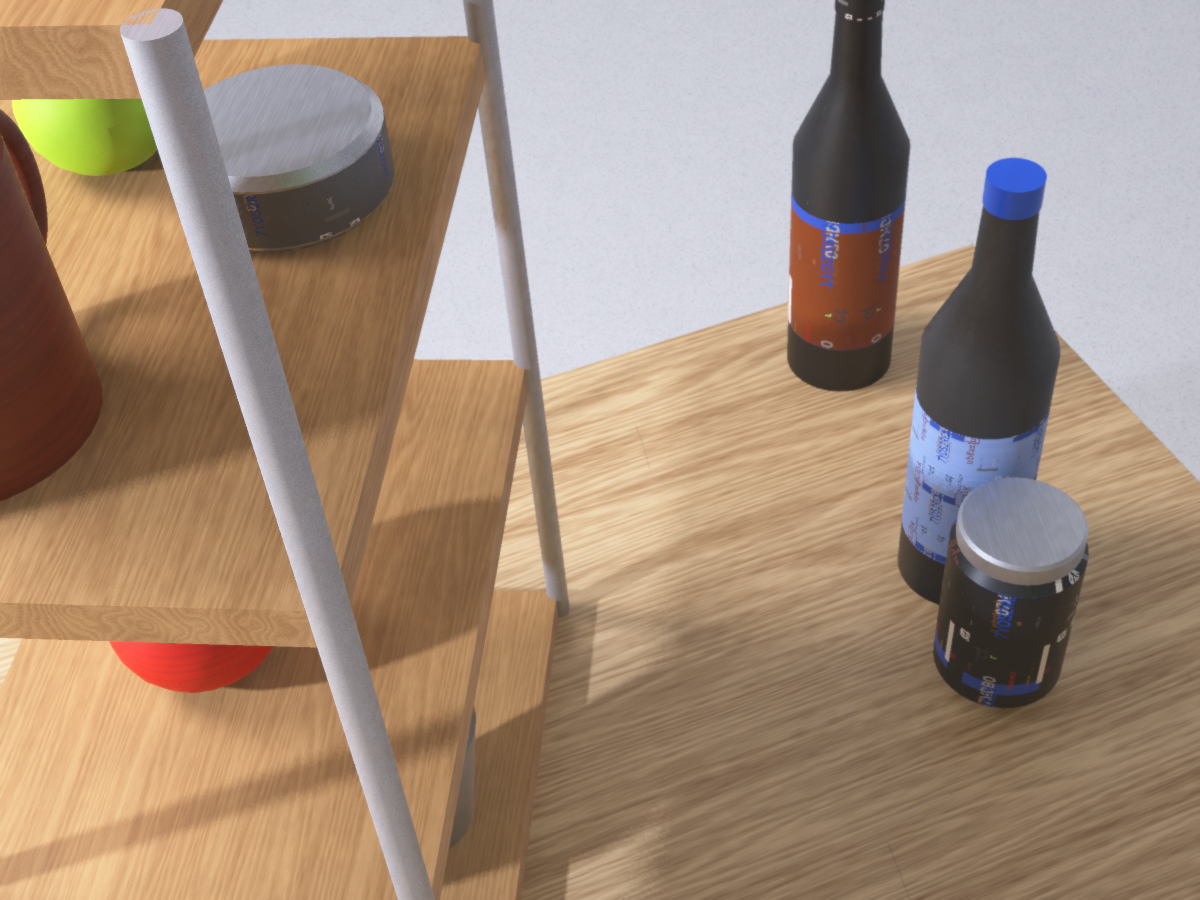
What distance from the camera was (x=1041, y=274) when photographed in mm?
2252

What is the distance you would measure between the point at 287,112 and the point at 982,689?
0.530 metres

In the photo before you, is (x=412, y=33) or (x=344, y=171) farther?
(x=412, y=33)

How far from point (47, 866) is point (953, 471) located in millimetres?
522

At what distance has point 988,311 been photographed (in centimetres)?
81.6

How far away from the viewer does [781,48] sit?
2.735 metres

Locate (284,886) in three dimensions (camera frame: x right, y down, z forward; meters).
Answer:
(-0.127, 0.175, 0.618)

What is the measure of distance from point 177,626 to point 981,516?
0.505m

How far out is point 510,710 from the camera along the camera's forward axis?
91.0 centimetres

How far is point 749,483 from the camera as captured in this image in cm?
105.1

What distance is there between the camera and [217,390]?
1.759ft

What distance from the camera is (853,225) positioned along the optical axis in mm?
1003

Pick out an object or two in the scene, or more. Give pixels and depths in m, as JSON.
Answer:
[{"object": "can", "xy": [301, 153], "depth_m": 0.574}]

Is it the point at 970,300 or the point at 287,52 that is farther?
the point at 970,300

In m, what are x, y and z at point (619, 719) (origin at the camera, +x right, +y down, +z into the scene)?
(0.012, 0.161, 0.922)

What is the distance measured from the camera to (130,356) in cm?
55.2

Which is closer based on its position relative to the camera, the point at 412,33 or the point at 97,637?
the point at 97,637

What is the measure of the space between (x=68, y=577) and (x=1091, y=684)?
64.2cm
